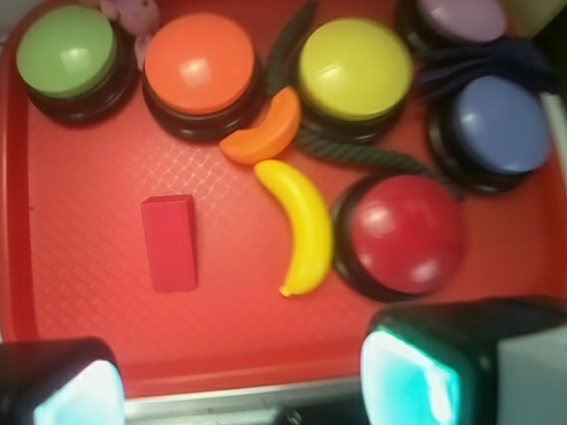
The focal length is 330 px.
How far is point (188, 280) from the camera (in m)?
0.214
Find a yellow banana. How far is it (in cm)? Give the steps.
Position in the image: (304, 204)
Endpoints: (286, 164), (312, 289)
Size in pixels = √((312 − 286)² + (289 − 164)²) = 128 px
True size ≈ 8.2 cm
Distance from the camera = focal length × true size ÷ size in pixels = 330 × 8.2 ÷ 128 = 21.1 cm
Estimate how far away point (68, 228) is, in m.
0.223
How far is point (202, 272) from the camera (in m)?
0.219
